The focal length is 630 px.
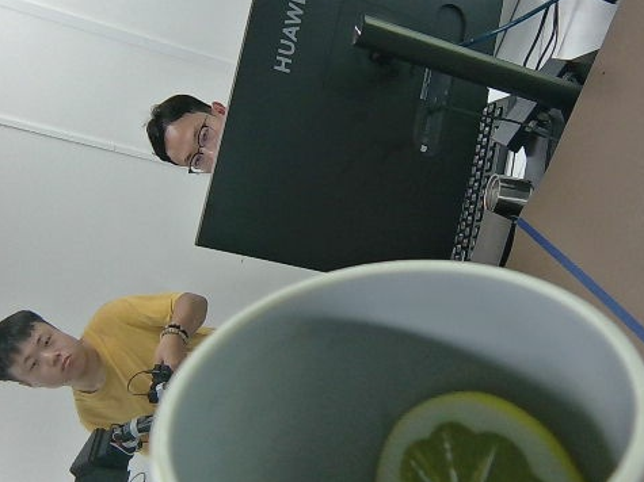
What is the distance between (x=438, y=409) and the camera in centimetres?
14.9

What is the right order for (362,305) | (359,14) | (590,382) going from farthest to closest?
(359,14), (362,305), (590,382)

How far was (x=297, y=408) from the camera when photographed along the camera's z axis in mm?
151

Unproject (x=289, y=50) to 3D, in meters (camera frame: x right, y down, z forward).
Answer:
(-0.038, -0.222, 0.724)

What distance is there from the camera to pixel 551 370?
0.134 meters

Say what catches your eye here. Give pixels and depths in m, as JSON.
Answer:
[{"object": "lemon", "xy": [481, 474], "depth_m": 0.136}, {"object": "monitor", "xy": [353, 95], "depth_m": 0.749}, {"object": "cup", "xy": [273, 433], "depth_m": 0.147}]

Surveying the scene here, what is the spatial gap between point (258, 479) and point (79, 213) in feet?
8.349

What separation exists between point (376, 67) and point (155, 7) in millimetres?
1822

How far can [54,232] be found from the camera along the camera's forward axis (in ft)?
8.238

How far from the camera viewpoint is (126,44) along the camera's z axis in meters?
2.339

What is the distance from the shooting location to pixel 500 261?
2.646ft

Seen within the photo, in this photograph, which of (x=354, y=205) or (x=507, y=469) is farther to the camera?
(x=354, y=205)

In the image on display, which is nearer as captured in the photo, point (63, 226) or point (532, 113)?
point (532, 113)

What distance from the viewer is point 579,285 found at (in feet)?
1.938

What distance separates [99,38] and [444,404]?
2451mm

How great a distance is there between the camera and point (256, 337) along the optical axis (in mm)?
143

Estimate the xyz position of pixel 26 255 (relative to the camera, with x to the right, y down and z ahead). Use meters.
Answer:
(-1.142, 0.053, 2.516)
